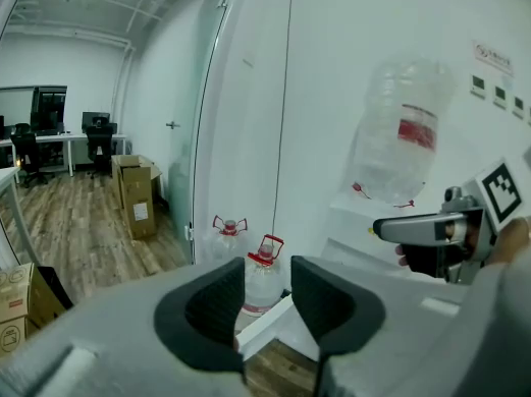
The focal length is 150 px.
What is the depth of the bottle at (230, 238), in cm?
83.0
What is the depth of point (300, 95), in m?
0.692
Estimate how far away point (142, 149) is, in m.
2.080
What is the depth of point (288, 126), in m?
0.746
